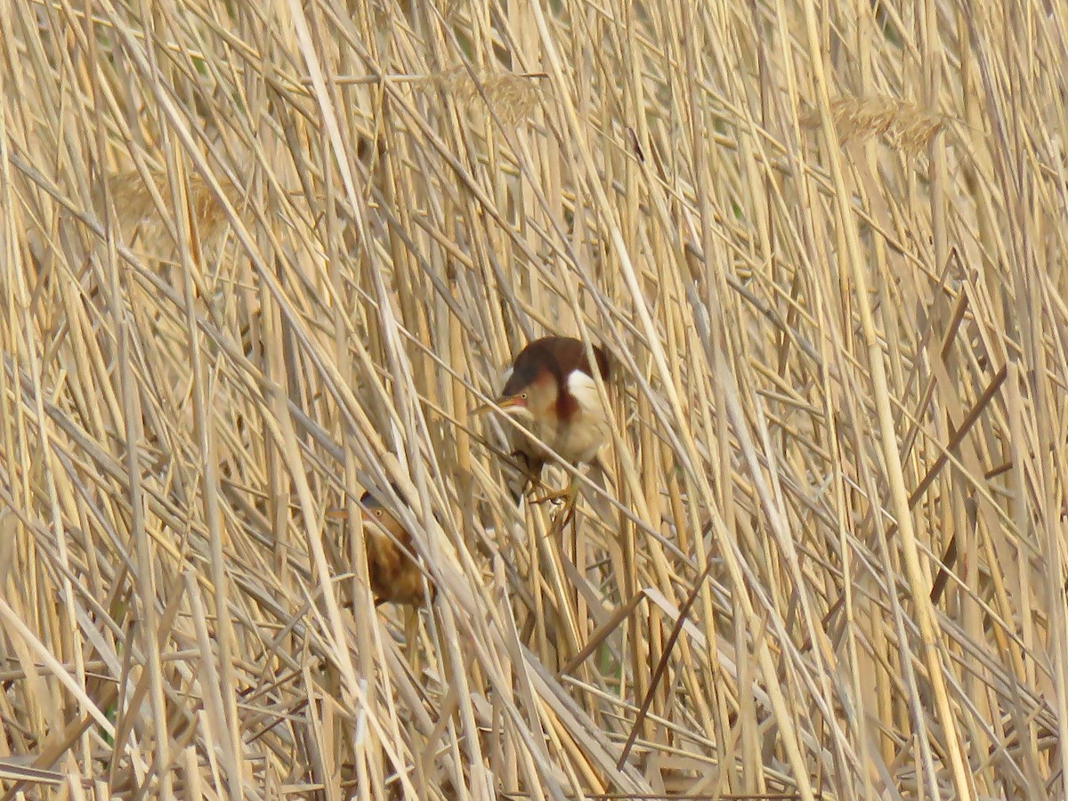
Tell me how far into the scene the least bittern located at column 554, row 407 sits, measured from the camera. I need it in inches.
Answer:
76.4 inches
